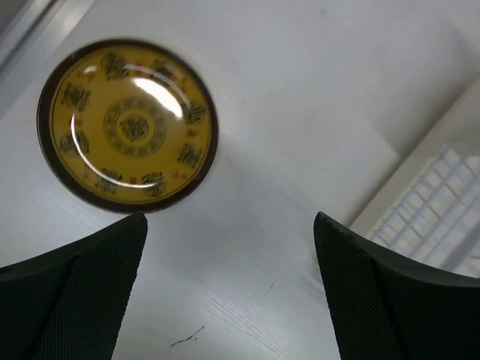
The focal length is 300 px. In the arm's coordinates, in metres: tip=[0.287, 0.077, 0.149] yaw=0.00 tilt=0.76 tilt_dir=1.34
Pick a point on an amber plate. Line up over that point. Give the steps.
Amber plate: pixel (128, 124)
Where the gripper would land: (205, 181)
Gap right in the picture ~ -0.067 m
Gap up in the picture ~ 0.052 m
Picture right, in the arm's axes = (cos(yaw), sin(yaw)) = (cos(0.00), sin(0.00)) = (1.000, 0.000)
Picture up, in the arm's axes = (-sin(yaw), cos(yaw)) = (0.000, 1.000)
Move = gap right * picture right + gap up * picture up = -0.067 * (1.000, 0.000) + 0.052 * (0.000, 1.000) = (-0.067, 0.052) m
Target = tip + move = (0.287, 0.077) + (-0.067, 0.052) = (0.220, 0.129) m
Length of the move = sqrt((-0.067)**2 + 0.052**2) = 0.085 m
Lined up before the move (within 0.02 m)? 0.085 >= 0.02, so no
